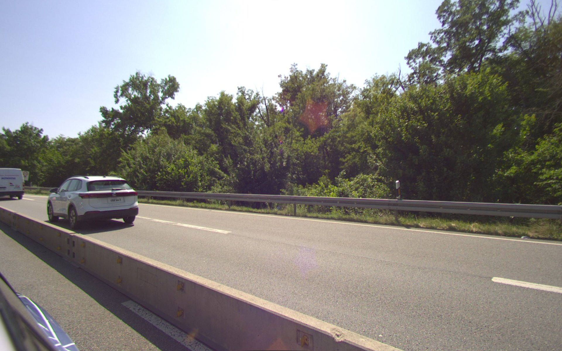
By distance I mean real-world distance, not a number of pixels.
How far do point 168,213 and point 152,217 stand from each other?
0.55 m

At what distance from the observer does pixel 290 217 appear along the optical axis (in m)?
11.2

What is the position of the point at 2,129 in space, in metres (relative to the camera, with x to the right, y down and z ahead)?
(-49.68, -7.99, 52.98)

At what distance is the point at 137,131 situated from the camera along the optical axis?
42.9m

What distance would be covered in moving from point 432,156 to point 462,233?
4498mm

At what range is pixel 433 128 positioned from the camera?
1247 cm

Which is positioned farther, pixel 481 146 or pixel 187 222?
pixel 481 146

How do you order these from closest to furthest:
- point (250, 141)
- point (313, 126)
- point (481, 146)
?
point (481, 146), point (250, 141), point (313, 126)

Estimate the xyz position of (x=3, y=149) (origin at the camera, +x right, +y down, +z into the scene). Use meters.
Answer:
(-47.13, -4.24, 50.28)

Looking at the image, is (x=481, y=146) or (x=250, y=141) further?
(x=250, y=141)

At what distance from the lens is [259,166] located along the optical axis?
17615 mm

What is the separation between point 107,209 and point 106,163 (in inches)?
1962

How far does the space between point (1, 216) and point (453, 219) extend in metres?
16.1

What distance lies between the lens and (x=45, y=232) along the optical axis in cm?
646

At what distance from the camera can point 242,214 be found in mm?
12682

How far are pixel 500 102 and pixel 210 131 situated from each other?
31.4 metres

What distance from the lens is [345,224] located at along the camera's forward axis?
930 centimetres

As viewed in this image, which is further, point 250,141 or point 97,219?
point 250,141

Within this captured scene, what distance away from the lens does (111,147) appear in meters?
45.4

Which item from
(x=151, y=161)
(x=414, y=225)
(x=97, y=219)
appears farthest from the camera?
(x=151, y=161)

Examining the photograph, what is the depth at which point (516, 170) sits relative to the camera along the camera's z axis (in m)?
12.9

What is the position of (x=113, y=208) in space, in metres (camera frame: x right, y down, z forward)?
(-4.02, 0.83, 7.20)

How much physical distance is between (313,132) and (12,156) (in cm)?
5411
